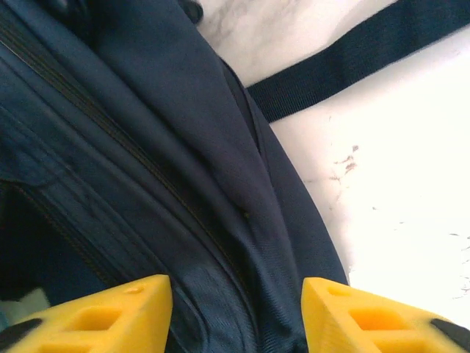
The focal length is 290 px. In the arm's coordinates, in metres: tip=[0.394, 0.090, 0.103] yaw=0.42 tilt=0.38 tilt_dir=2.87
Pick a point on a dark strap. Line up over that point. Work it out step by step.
Dark strap: pixel (352, 59)
Spot straight below the gripper: (260, 246)
Error right in the image ≈ 0.035 m
Error up in the image ≈ 0.082 m
Image right, in the arm's axes = (cos(yaw), sin(yaw)) = (cos(0.42), sin(0.42)) = (0.913, 0.408)
Image up, in the arm's axes = (-sin(yaw), cos(yaw)) = (-0.408, 0.913)
Move = error right × image right + error up × image up = 0.035 × (0.913, 0.408) + 0.082 × (-0.408, 0.913) = (-0.002, 0.089) m
Target = tip + move = (0.394, 0.090) + (-0.002, 0.089) = (0.392, 0.179) m
Length of the move = √((-0.002)² + 0.089²) = 0.089 m
Lined up to begin with (within 0.02 m)? 0.089 ≥ 0.02, so no
